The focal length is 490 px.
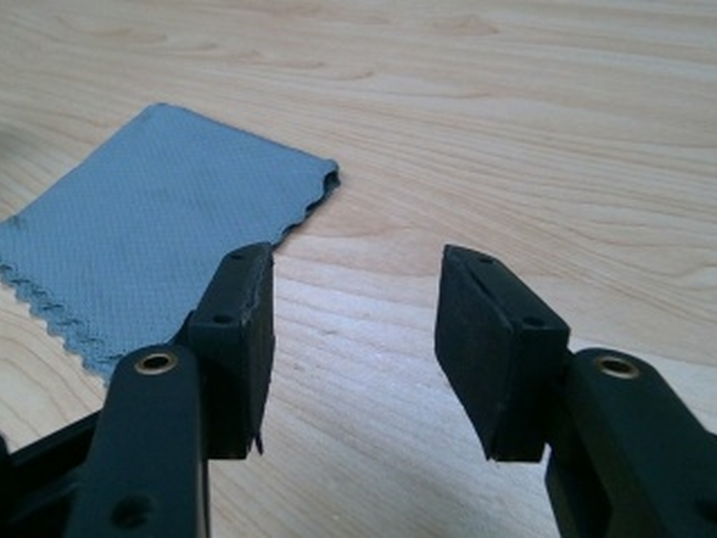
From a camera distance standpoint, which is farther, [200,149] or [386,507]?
[200,149]

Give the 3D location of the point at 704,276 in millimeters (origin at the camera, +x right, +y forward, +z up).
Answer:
(111, 165, -3)

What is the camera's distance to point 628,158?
204 mm

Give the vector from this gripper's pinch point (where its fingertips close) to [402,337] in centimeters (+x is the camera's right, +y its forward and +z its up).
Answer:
(1.5, 4.8, -1.6)

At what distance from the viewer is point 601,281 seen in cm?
16.8

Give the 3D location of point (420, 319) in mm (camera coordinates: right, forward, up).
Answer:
(20, 165, -17)

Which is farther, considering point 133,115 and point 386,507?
point 133,115

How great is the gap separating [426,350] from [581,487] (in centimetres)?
9.2

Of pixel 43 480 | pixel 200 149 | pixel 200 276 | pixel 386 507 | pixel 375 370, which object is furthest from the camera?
pixel 200 149

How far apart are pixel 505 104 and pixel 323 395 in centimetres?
16.6

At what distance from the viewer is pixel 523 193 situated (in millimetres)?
197

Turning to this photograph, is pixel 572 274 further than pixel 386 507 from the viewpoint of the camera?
Yes

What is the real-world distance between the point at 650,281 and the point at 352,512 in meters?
0.119

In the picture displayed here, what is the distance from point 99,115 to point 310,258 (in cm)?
18.4

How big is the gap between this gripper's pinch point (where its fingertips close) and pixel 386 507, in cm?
5.9

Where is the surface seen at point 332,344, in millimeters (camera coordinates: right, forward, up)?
(-9, 162, -25)

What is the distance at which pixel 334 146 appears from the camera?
9.07 inches

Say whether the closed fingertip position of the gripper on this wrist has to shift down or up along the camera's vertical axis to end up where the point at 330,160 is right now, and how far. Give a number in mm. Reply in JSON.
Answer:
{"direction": "up", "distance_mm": 54}

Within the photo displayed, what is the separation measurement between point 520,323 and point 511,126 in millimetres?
177

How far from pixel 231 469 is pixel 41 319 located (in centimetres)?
10.5

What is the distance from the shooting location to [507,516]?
0.126m

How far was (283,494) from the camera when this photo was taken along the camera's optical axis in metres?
0.133

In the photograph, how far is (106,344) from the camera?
0.550 feet

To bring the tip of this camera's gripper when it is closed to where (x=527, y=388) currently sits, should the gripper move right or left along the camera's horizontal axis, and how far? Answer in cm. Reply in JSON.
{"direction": "right", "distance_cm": 2.5}

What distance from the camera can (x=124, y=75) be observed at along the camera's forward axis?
305 mm

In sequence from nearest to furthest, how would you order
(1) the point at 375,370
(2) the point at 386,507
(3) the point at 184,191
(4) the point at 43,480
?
(4) the point at 43,480, (2) the point at 386,507, (1) the point at 375,370, (3) the point at 184,191

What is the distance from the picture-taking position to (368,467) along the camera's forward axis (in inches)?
5.35
